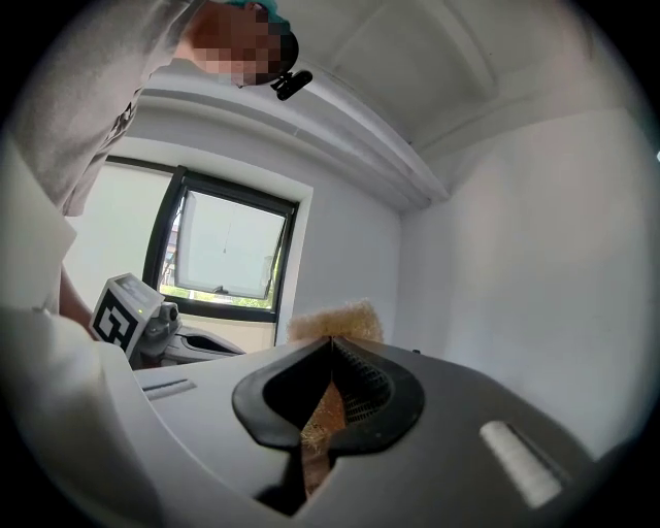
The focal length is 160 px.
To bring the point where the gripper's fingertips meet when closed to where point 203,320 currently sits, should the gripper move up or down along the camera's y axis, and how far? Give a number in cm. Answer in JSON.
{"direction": "down", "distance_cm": 36.7}

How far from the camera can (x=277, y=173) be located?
0.83m

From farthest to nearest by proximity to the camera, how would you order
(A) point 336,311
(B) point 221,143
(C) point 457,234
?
(C) point 457,234 > (B) point 221,143 > (A) point 336,311

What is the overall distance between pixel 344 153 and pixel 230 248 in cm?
105.8

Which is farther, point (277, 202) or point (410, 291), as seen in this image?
point (410, 291)

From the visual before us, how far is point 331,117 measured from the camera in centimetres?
65.0

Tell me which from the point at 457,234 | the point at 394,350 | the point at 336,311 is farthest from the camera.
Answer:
the point at 457,234

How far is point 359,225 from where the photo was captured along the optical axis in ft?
3.83

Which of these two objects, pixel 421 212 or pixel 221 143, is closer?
pixel 221 143

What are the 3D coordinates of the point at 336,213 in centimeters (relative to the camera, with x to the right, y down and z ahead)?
(4.1, -32.0, 105.7)

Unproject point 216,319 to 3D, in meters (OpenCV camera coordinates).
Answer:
(-0.809, 0.418, 0.919)

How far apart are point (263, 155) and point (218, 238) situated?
2.274ft

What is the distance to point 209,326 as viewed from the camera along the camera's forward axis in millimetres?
893

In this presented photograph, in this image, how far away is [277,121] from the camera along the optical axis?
2.117ft

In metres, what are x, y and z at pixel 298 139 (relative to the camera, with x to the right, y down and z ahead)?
(-0.188, -0.705, 0.773)

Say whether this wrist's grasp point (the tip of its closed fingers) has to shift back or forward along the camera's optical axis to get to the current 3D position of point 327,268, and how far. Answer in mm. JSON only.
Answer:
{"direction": "forward", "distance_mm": 900}

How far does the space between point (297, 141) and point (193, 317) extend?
1328 mm

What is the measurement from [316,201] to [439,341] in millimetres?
1358

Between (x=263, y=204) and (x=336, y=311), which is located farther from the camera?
(x=263, y=204)

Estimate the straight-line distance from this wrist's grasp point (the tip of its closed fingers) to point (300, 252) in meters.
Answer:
0.84

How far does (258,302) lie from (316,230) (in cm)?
78.4

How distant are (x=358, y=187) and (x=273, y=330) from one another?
4.352 ft

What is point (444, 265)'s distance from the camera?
41.33 inches

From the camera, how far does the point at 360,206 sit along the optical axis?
3.861 feet

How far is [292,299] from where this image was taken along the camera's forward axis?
904 millimetres

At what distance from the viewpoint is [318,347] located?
0.296 ft

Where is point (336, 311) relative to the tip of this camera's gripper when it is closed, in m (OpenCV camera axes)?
(0.012, -0.013, 0.010)
